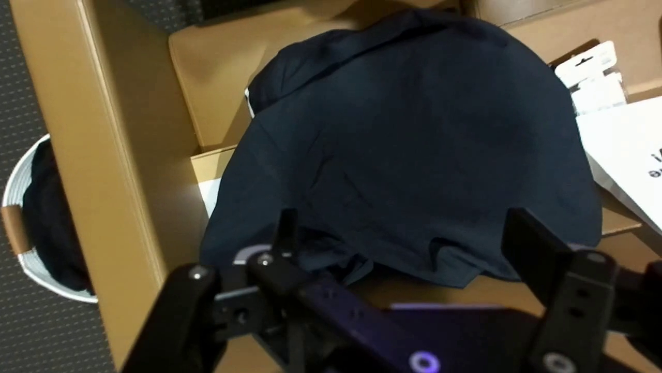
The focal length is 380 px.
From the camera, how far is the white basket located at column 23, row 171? 880 mm
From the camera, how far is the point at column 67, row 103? 509 mm
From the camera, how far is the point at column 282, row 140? 568 mm
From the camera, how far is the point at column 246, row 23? 733 mm
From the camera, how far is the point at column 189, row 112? 758 mm
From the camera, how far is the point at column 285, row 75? 589 mm
